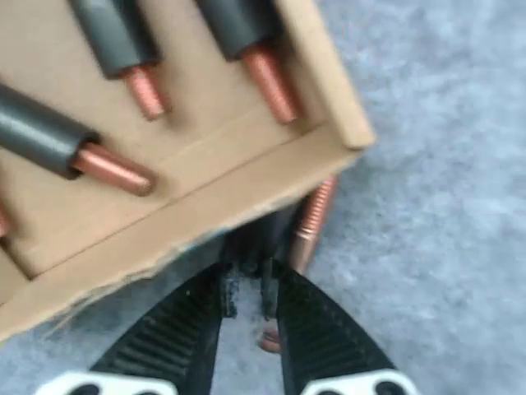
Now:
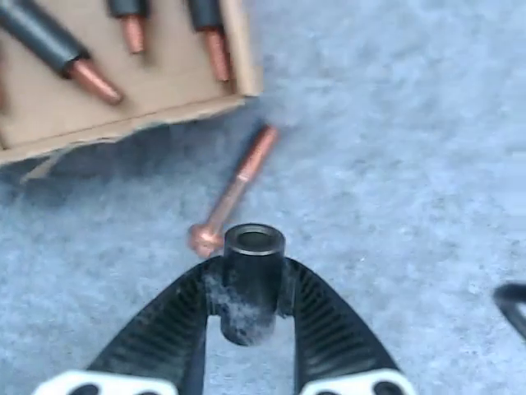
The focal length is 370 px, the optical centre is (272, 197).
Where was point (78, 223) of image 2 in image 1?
hidden
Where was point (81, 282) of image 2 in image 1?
out of view
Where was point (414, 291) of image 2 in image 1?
out of view
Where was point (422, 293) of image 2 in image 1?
out of view
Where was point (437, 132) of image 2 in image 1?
out of view
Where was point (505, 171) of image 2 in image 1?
out of view
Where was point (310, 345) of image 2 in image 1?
on the gripper
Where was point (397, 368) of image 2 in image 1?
on the gripper
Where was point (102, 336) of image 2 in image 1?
out of view
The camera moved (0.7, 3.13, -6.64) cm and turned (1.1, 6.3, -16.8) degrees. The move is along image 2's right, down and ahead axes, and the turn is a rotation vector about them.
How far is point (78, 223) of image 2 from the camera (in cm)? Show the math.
Match in image 1: hidden, so can't triangulate
Depth ≈ 20.4 cm
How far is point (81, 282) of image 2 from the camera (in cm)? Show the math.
Match in image 1: out of view, so can't triangulate
Depth ≈ 21.7 cm
